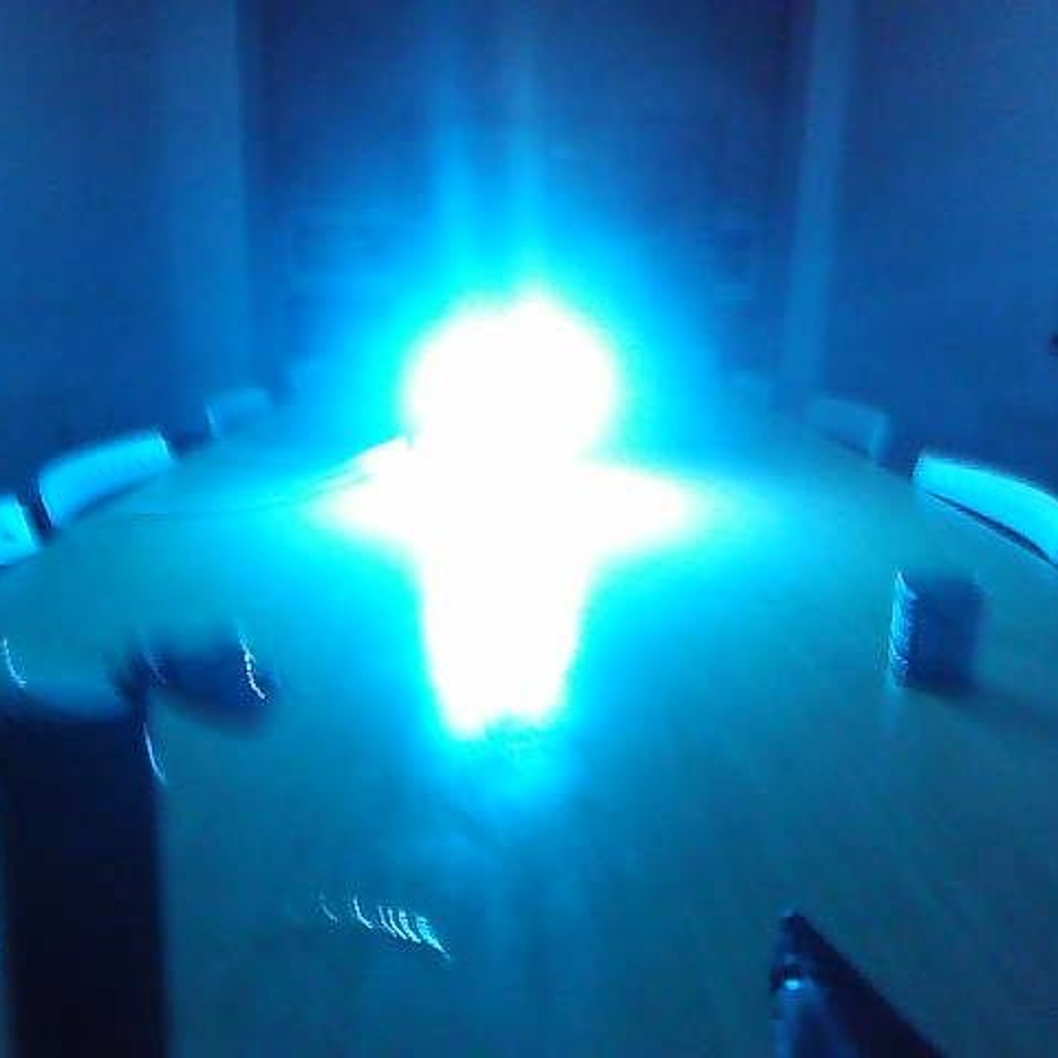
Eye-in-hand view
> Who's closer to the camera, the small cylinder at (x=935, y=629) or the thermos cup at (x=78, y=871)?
The thermos cup is closest.
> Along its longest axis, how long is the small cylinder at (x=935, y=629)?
That's around 10.3 cm.
